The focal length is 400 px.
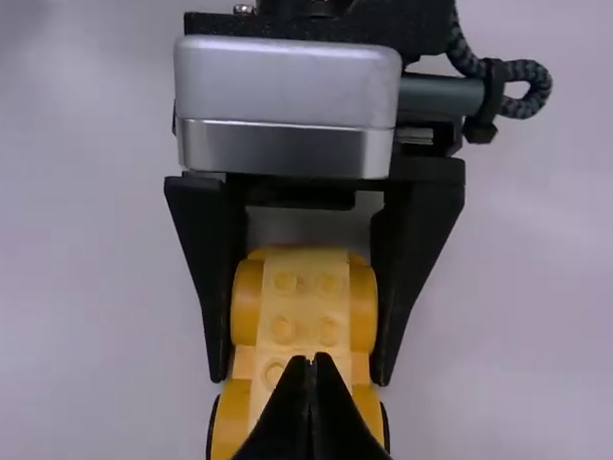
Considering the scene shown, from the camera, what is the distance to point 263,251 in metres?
0.16

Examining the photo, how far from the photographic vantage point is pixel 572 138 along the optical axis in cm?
23.3

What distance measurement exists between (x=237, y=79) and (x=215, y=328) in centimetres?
8.8

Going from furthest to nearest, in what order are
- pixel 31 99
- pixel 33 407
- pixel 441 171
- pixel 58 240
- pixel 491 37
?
pixel 491 37
pixel 31 99
pixel 58 240
pixel 33 407
pixel 441 171

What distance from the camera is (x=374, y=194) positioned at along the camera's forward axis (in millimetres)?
209

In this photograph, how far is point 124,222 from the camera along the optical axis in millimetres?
197

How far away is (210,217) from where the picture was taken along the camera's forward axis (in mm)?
133

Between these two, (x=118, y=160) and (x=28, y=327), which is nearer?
(x=28, y=327)

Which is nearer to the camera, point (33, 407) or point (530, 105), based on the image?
point (530, 105)

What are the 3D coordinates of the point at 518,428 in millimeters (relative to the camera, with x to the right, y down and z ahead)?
(85, 80, 156)

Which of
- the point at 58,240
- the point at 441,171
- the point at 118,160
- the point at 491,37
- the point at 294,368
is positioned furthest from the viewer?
the point at 491,37

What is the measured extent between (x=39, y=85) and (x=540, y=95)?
0.894ft

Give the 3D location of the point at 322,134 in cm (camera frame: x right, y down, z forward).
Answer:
(0.4, -2.5, 10.3)

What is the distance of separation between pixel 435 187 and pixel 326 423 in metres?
0.09

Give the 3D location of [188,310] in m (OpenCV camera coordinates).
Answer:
(-0.053, 0.036, 0.176)

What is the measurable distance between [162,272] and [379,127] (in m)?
0.13

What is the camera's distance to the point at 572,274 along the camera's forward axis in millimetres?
189

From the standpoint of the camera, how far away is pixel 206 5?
11.28 inches

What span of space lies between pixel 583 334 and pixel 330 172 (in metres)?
0.15

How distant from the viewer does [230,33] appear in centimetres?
10.3

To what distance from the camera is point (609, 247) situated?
19.7 centimetres

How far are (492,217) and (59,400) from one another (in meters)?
0.21
